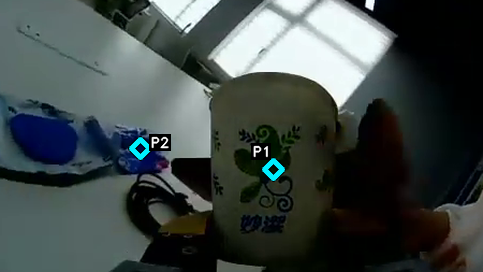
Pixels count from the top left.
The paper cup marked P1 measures 5.7 cm across.
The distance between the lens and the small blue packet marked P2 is 35.5 cm.
